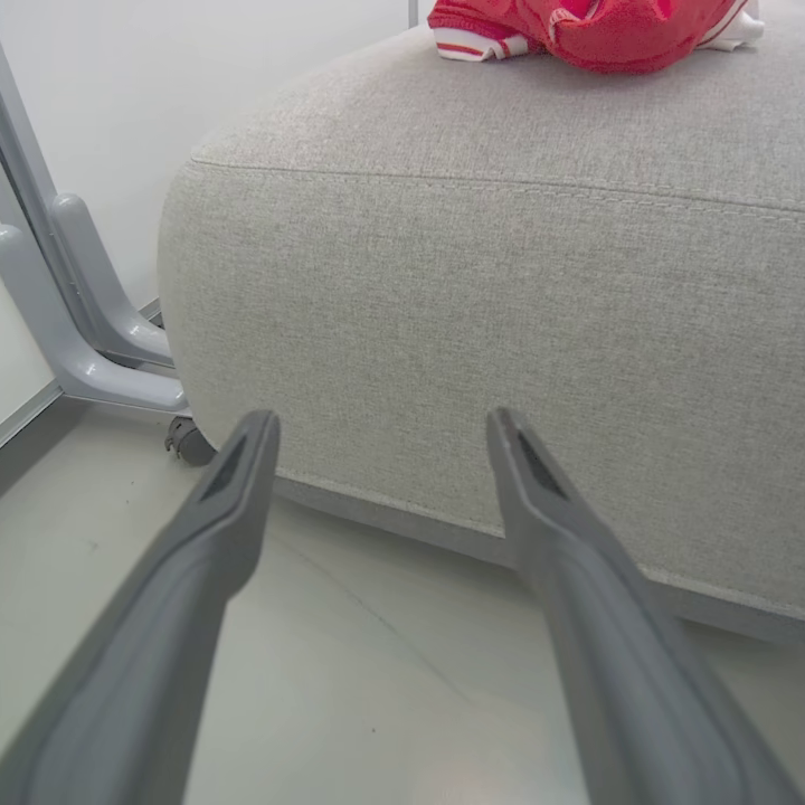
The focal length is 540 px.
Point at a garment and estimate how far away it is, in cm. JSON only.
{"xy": [608, 35], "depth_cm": 25.3}
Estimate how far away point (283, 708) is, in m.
0.387
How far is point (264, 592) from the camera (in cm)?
45.7
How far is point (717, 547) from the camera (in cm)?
28.8
